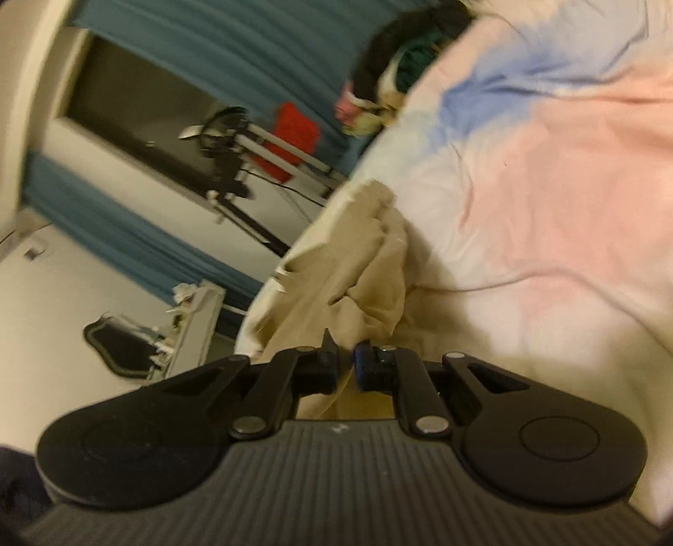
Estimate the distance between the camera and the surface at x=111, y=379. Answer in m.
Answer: 1.23
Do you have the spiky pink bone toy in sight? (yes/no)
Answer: No.
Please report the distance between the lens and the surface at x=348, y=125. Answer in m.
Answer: 1.31
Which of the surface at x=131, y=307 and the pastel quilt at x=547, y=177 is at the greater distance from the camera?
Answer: surface at x=131, y=307
